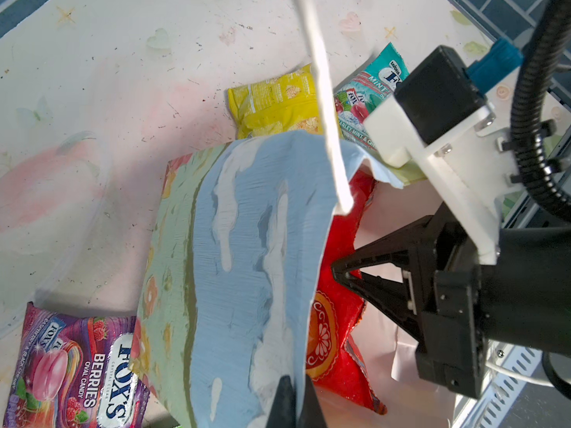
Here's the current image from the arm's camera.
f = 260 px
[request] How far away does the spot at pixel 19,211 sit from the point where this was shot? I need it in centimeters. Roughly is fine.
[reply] Approximately 36 centimeters.
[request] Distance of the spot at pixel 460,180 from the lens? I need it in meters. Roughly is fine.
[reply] Approximately 0.12 meters.
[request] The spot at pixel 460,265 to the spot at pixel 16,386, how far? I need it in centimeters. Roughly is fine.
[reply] Approximately 45 centimeters.
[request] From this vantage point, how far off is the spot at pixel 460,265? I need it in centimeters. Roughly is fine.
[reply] Approximately 11 centimeters.
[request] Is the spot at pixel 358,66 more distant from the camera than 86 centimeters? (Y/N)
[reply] N.
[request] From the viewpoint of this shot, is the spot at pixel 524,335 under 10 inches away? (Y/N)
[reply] Y.
